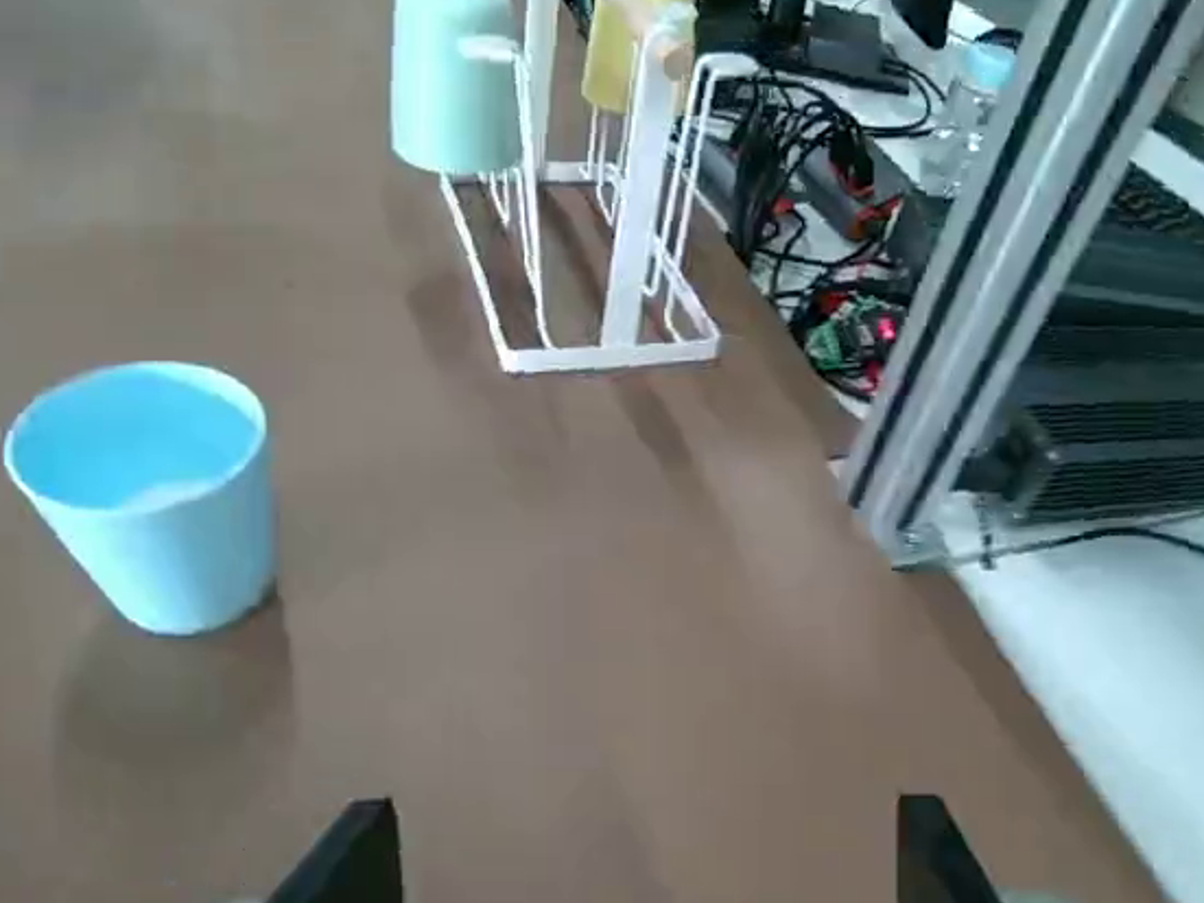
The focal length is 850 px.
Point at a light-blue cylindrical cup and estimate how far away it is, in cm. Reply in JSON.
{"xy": [138, 458], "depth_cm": 32.5}
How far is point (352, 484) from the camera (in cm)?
39.8
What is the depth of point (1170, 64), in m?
0.279
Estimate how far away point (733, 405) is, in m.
0.492
